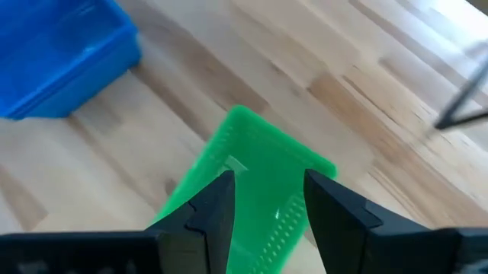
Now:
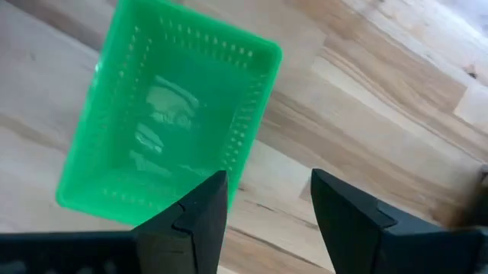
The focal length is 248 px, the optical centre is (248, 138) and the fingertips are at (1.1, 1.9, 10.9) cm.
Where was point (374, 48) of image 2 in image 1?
[418, 177]
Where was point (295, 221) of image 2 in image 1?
out of view
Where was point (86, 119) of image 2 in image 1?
[181, 187]
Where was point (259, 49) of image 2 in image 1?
[319, 164]
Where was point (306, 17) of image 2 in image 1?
[361, 139]
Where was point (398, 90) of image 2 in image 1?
[434, 214]
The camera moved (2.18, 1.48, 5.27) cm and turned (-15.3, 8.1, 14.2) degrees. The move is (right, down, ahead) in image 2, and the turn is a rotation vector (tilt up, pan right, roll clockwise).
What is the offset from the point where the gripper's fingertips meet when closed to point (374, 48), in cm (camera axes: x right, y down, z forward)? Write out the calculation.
Same point in image 1: (418, 177)
Lens distortion: small, but the point shifts too little to triangulate reliably
Depth by eye ≈ 25.9 cm
Right of the camera ≈ 13.3 cm
Down from the camera ≈ -9.5 cm
Offset = (right, down, depth) − fingertips = (13.3, -9.5, 25.9) − (1.1, 1.9, 10.9) = (12.2, -11.4, 15.0) cm
If I closed now, would that point be between the fingertips? no
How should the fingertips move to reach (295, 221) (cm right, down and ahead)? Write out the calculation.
Same point in image 1: out of view, so can't triangulate
Depth by eye ≈ 26.3 cm
Right of the camera = (x − centre x) × depth ÷ focal length = (295 − 248) × 26.3 ÷ 248 = 5.0 cm
Down from the camera = (y − centre y) × depth ÷ focal length = (221 − 138) × 26.3 ÷ 248 = 8.8 cm
Offset = (right, down, depth) − fingertips = (5.0, 8.8, 26.3) − (1.1, 1.9, 10.9) = (3.9, 6.9, 15.4) cm
If I closed now, would that point be between the fingertips? no
